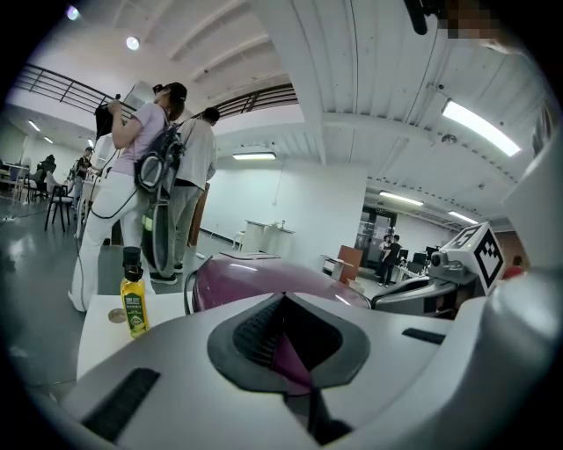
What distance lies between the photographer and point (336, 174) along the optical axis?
2.692m

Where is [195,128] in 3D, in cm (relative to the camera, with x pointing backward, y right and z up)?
(-90.9, -76.2, 88.6)

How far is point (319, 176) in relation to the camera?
2818mm

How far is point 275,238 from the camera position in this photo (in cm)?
305.0

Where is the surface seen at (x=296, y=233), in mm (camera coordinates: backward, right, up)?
(-2935, 356, -134)

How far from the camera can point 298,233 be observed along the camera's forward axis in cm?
292.2

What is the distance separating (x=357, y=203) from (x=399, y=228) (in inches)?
128.55

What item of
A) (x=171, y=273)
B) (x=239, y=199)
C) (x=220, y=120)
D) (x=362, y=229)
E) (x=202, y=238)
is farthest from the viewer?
(x=362, y=229)

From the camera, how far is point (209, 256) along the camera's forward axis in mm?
2153

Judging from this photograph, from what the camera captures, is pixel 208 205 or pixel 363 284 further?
pixel 208 205

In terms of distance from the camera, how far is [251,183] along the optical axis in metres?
3.447

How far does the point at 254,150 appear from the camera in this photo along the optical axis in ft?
10.410

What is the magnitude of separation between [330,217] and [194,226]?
107.85 inches

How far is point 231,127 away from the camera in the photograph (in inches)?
86.09

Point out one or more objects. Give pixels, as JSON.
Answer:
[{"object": "bottle", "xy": [133, 303]}]

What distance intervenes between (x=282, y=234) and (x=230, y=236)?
5.807 feet

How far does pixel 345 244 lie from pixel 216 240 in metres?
3.158

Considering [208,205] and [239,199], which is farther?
[208,205]
